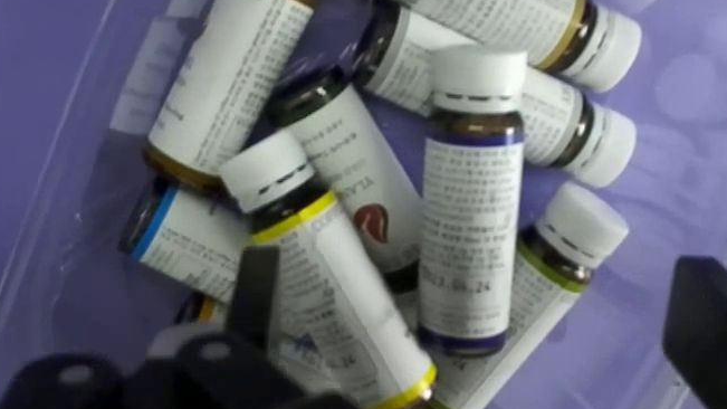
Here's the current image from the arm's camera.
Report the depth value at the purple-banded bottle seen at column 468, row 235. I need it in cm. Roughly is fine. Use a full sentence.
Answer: Relative to the camera, the purple-banded bottle seen at column 468, row 235 sits at a depth of 20 cm.
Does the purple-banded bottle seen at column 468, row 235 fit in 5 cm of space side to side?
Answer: yep
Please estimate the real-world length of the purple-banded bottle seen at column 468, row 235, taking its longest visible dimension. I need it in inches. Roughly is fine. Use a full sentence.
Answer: In the real world, the longest dimension of the purple-banded bottle seen at column 468, row 235 is about 3 in.
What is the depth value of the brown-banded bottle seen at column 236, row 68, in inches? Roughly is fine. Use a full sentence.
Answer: The depth of the brown-banded bottle seen at column 236, row 68 is 8 in.
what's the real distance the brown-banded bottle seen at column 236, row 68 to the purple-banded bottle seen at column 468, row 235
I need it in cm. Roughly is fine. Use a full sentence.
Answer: Going straight from the brown-banded bottle seen at column 236, row 68 to the purple-banded bottle seen at column 468, row 235 covers 7 cm.
